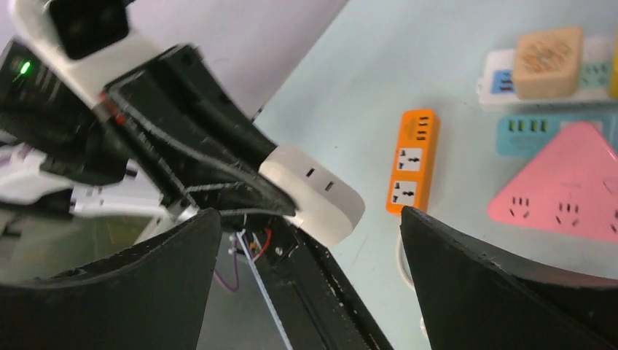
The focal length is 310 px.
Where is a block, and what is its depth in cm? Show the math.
Location: (550, 49)
Endpoints: (547, 30), (547, 98)
Size in pixels = 98 - 30 = 68 px
Real size: about 7.1 cm
Distance = focal length * real size / size in pixels = 310 * 7.1 / 68 = 32.4 cm
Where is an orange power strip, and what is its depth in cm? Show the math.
Location: (419, 127)
Endpoints: (394, 159), (433, 165)
Size in pixels = sqrt((433 - 394)^2 + (165 - 159)^2) = 39 px
Real size: about 5.5 cm
Distance = focal length * real size / size in pixels = 310 * 5.5 / 39 = 43.7 cm
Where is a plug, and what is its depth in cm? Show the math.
Location: (329, 202)
Endpoints: (263, 162), (353, 229)
Size in pixels = sqrt((353 - 263)^2 + (229 - 162)^2) = 112 px
Real size: about 6.6 cm
Distance = focal length * real size / size in pixels = 310 * 6.6 / 112 = 18.3 cm
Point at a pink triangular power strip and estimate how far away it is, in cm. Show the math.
Location: (559, 198)
Endpoints: (551, 230), (569, 125)
Size in pixels = sqrt((569 - 551)^2 + (230 - 125)^2) = 107 px
Real size: about 11.0 cm
Distance = focal length * real size / size in pixels = 310 * 11.0 / 107 = 31.9 cm
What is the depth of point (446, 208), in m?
0.430
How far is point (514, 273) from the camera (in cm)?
7.1
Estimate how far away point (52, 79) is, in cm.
21.0
